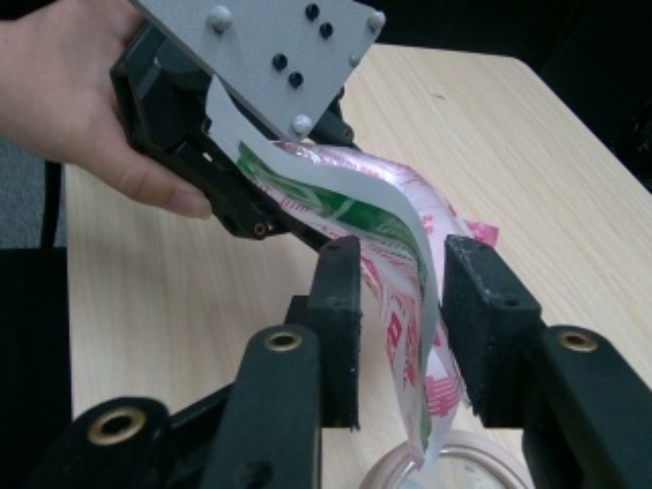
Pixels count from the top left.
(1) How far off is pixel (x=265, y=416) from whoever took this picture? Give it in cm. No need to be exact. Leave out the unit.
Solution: 6
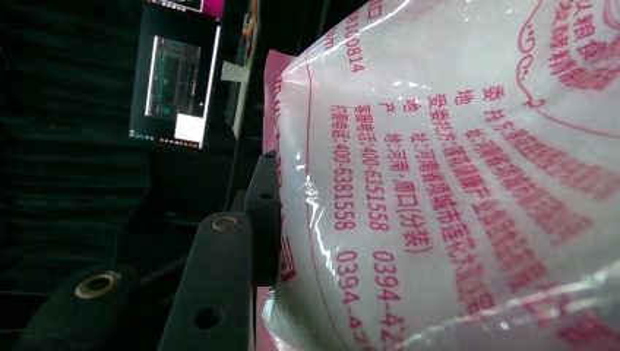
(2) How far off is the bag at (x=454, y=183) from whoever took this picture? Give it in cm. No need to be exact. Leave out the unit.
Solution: 9
